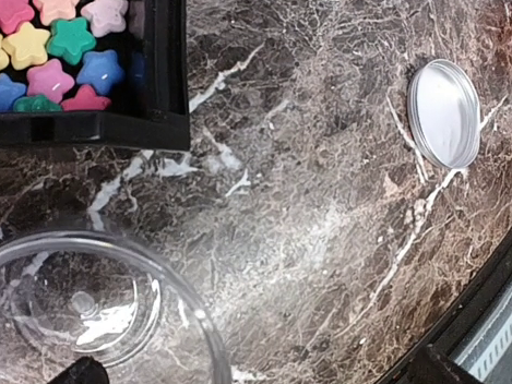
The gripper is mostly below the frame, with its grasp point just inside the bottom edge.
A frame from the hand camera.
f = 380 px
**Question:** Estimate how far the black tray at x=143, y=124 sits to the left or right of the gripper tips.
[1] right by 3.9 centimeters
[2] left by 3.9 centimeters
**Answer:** 2

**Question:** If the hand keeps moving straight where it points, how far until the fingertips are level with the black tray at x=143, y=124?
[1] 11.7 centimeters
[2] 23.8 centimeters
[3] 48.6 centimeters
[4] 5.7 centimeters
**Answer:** 4

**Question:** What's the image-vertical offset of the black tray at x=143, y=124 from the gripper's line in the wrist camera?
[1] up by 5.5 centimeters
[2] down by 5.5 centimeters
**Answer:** 1

